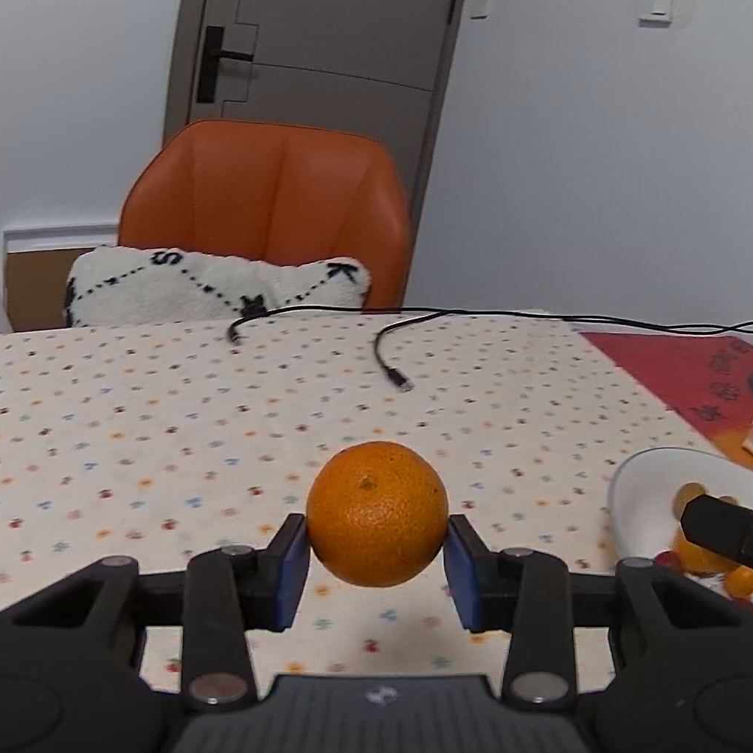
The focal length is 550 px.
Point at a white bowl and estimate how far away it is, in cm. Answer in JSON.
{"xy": [641, 492], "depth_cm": 33.2}
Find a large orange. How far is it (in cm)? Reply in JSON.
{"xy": [375, 502], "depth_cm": 13.9}
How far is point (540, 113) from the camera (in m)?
1.273
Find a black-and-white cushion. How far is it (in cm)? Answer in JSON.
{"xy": [116, 285], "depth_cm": 73.8}
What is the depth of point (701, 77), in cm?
82.9
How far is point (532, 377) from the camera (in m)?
0.511
